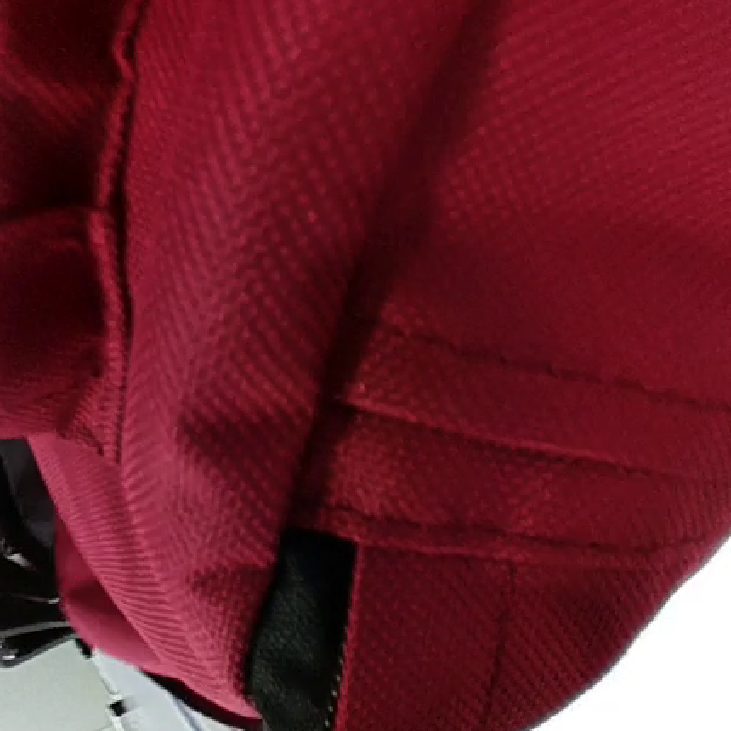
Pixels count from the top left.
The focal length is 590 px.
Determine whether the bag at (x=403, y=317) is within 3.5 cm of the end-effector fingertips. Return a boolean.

False

